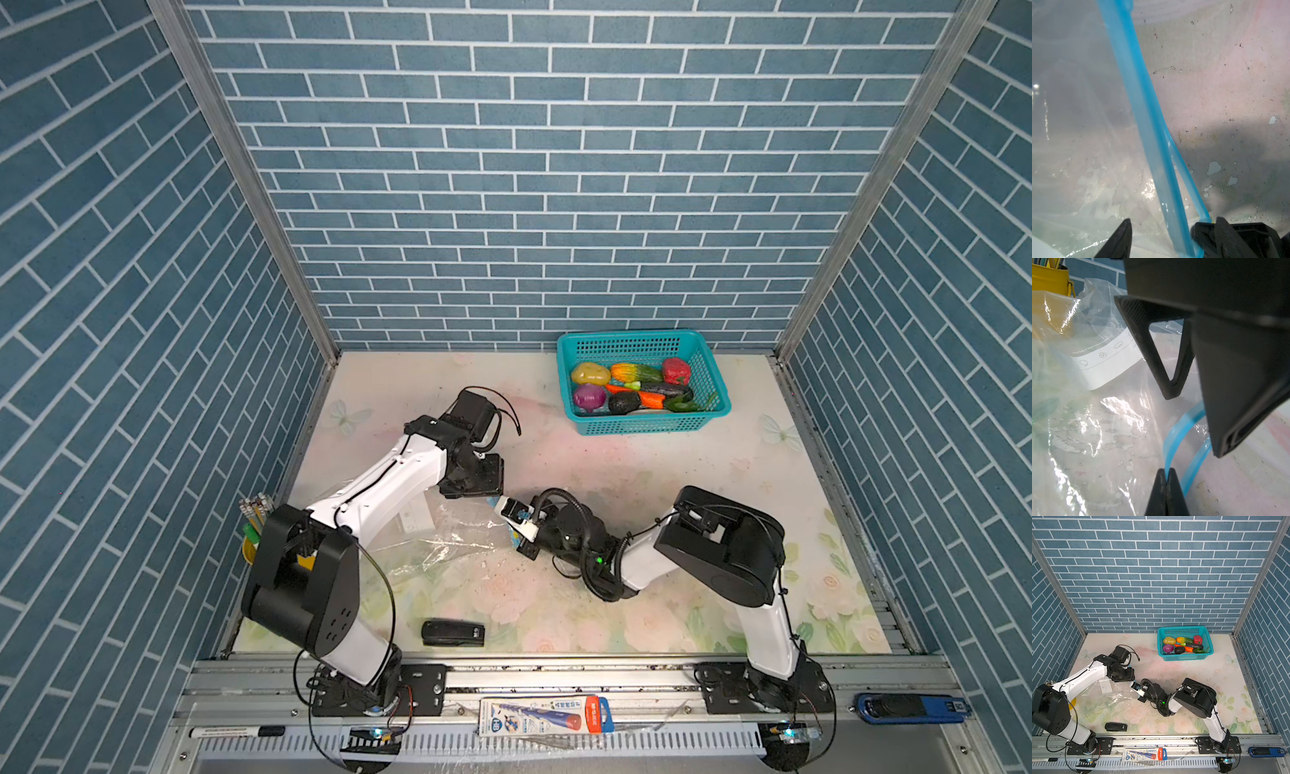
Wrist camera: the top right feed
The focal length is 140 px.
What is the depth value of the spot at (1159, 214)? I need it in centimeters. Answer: about 18.6 cm
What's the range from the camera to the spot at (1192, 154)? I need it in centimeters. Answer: about 18.1 cm
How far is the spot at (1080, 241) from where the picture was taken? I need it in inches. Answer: about 7.2 in
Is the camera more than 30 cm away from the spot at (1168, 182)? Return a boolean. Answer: false
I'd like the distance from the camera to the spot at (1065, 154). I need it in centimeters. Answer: about 16.8 cm
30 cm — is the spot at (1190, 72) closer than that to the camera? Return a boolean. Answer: true
